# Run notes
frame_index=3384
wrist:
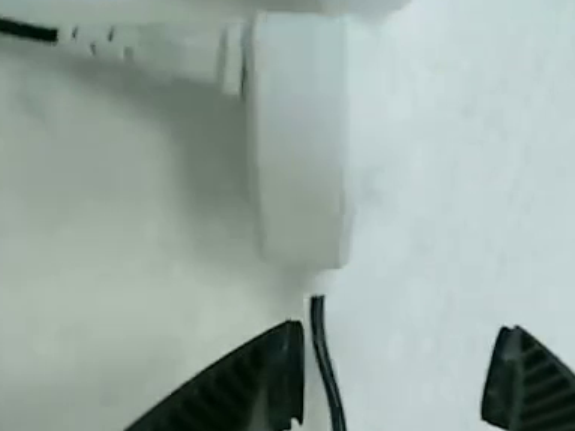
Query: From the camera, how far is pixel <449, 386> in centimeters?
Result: It's roughly 17.3 centimetres from the lens.
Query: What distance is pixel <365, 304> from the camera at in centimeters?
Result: Its depth is about 17.0 centimetres.
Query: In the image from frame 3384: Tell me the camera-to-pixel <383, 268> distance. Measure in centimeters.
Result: Estimated at 17.0 centimetres.
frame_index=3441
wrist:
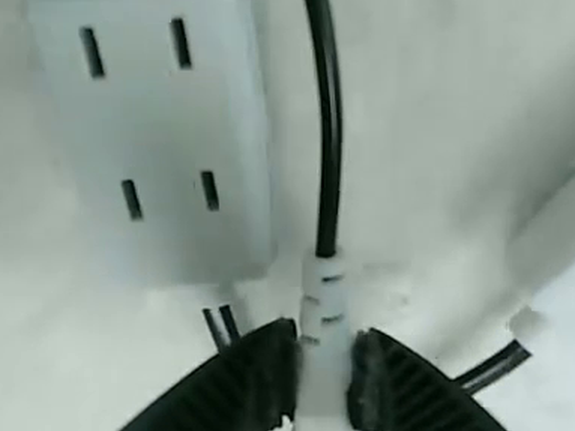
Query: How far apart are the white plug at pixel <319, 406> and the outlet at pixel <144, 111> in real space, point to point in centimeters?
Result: Estimated: 5.9 centimetres.
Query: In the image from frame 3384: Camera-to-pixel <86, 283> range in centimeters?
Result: Roughly 16.5 centimetres.
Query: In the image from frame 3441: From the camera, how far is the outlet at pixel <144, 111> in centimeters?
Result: It's roughly 10.7 centimetres from the lens.
